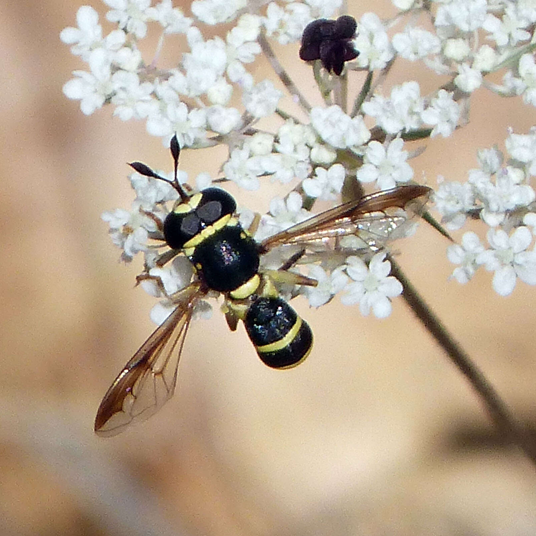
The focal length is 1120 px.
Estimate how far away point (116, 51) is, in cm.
5.8
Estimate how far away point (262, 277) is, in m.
0.06
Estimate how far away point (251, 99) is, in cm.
5.6
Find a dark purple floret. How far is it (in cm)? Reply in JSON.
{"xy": [330, 42], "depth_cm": 5.4}
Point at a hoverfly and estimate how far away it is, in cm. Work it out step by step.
Location: (244, 283)
Edges: (94, 424), (419, 185)
Size in pixels = √((419 − 94)² + (424 − 185)²) = 403 px
Physical size ≈ 1.9 cm
Depth = focal length × physical size / size in pixels = 1120 × 1.9 / 403 = 5.3 cm
